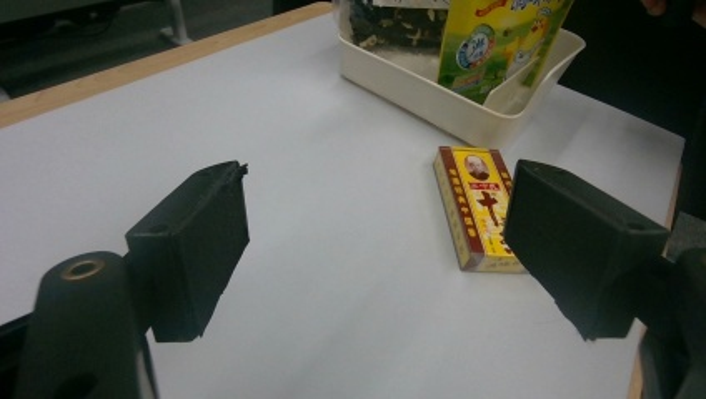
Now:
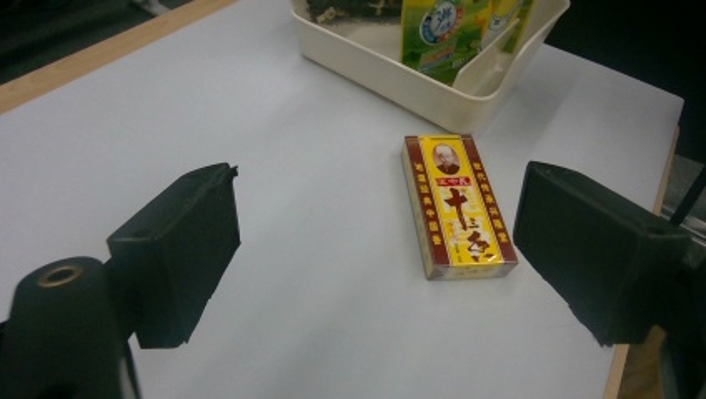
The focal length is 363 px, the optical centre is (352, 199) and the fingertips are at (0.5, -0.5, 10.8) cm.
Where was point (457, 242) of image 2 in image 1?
[490, 235]
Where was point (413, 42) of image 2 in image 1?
[449, 66]
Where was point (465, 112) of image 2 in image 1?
[493, 129]
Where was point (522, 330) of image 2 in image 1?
[549, 320]
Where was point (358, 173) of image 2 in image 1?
[395, 177]
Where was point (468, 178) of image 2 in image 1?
[497, 184]
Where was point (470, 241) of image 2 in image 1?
[501, 236]
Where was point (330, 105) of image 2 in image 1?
[368, 119]
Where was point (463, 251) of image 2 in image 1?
[496, 244]
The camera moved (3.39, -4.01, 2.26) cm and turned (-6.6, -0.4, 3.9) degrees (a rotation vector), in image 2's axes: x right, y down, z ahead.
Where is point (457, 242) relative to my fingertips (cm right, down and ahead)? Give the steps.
Same point in image 1: (490, 235)
Lens distortion: small
Corrected for the turn = (490, 235) rotated by (6.6, 0.4, -3.9) degrees = (493, 184)
Shift in y = 184 - 242 = -58 px
Pixels from centre = 184 - 199 = -15 px
Depth = (focal length * move down - pixels from centre * move ahead) / shift = (363 * (-4.01) - (-15) * 2.26) / (-58) = (-1455.63 - (-33.9)) / (-58) = -1421.73 / (-58) = 24.5 cm
Right of the camera = (x - centre x) * depth / focal length = (457 - 352) * 24.5 / 363 = 7.1 cm
Down from the camera = (y - centre y) * depth / focal length = (242 - 199) * 24.5 / 363 = 2.9 cm
From the fingertips = (right, down, depth) - fingertips = (7.1, 2.9, 24.5) - (0.5, -0.5, 10.8) = (6.6, 3.4, 13.7) cm
Would closing now pinch that exact spot? no
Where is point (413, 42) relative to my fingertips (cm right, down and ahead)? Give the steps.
Same point in image 1: (449, 66)
Lens distortion: small
Corrected for the turn = (449, 66) rotated by (6.6, 0.4, -3.9) degrees = (446, 9)
Shift in x = 446 - 413 = 33 px
Pixels from centre = 446 - 352 = 94 px
Depth = (focal length * move right - pixels from centre * move ahead) / shift = (363 * 3.39 - 94 * 2.26) / 33 = (1230.57 - 212.44) / 33 = 1018.13 / 33 = 30.9 cm
Right of the camera = (x - centre x) * depth / focal length = (413 - 352) * 30.9 / 363 = 5.2 cm
Down from the camera = (y - centre y) * depth / focal length = (42 - 199) * 30.9 / 363 = -13.4 cm
From the fingertips = (right, down, depth) - fingertips = (5.2, -13.4, 30.9) - (0.5, -0.5, 10.8) = (4.7, -12.9, 20.1) cm
Would closing now pinch that exact spot? no
